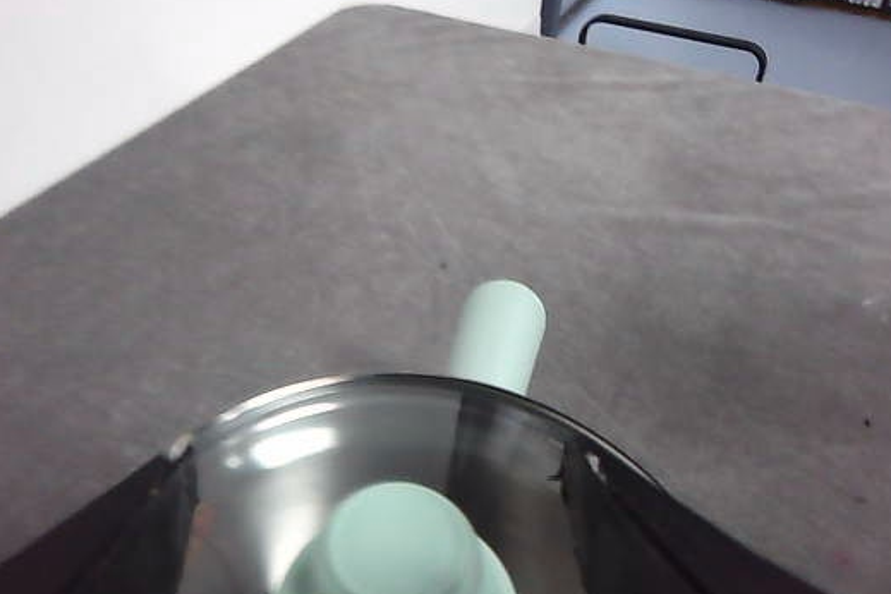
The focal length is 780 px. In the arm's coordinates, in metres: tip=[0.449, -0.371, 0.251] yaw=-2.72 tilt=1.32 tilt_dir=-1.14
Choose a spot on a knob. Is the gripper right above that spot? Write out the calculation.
Knob: at (397, 581)
Going straight down, the gripper lands at: (398, 578)
Gap right in the picture ≈ 0.000 m
Gap up in the picture ≈ -0.001 m
Picture right, in the arm's axes = (cos(yaw), sin(yaw)) = (cos(-2.72), sin(-2.72)) = (-0.912, -0.409)
Picture up, in the arm's axes = (-sin(yaw), cos(yaw)) = (0.409, -0.912)
Move = gap right * picture right + gap up * picture up = 0.000 * (-0.912, -0.409) + (-0.001) * (0.409, -0.912) = (0.000, 0.001) m
New position = tip + move = (0.449, -0.371) + (0.000, 0.001) = (0.449, -0.370) m
Distance to move = sqrt(0.000^2 + 0.001^2) = 0.001 m
Lined up (within 0.02 m)? 0.001 < 0.02, so yes
